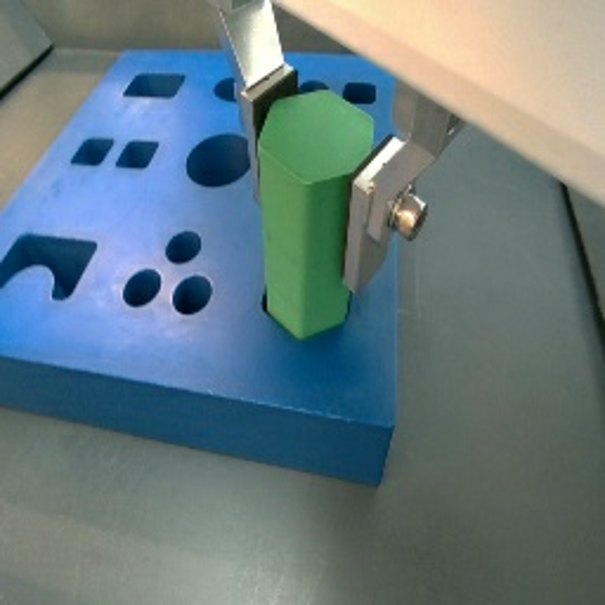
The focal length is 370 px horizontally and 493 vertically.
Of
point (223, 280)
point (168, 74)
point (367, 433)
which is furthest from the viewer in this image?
point (168, 74)

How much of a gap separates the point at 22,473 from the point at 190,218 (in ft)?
0.43

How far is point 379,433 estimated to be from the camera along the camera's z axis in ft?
0.46

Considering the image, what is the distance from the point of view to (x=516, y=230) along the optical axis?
10.01 inches

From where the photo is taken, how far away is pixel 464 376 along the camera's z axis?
0.20 metres

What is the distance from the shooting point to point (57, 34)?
1.441 ft

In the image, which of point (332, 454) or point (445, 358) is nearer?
point (332, 454)

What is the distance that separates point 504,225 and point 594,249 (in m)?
0.05

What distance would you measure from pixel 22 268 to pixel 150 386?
0.11 meters

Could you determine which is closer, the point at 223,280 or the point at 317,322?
the point at 317,322

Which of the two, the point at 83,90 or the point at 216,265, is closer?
the point at 216,265

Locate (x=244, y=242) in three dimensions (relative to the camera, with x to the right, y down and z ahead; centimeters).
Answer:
(-2.6, -2.3, 19.0)

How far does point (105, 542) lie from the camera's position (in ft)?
0.56

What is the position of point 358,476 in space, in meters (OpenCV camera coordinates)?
(0.029, 0.061, 0.171)

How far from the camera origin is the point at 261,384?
0.488 ft

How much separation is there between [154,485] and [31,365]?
7.0 centimetres

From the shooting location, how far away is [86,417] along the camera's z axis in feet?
0.62

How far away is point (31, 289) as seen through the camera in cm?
18.2

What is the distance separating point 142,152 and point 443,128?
20.8 centimetres

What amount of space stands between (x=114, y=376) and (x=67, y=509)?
2.61 inches

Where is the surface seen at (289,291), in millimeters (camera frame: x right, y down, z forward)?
(-2, -3, 144)

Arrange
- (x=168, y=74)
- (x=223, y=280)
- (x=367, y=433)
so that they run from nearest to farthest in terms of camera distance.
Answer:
(x=367, y=433) < (x=223, y=280) < (x=168, y=74)

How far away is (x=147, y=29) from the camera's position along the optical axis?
1.345 ft
